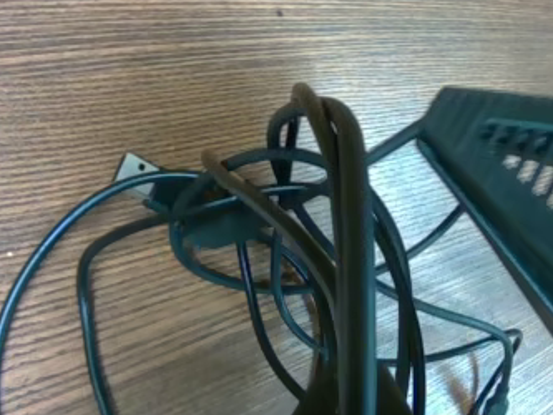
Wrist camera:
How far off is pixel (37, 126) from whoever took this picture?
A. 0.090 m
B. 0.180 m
B
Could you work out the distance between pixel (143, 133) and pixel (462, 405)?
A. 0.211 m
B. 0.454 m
A
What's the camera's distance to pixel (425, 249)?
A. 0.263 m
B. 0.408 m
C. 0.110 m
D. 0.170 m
A
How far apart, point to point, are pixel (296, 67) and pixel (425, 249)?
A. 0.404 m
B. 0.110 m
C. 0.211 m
B
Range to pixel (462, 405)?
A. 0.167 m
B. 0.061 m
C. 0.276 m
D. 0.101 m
C
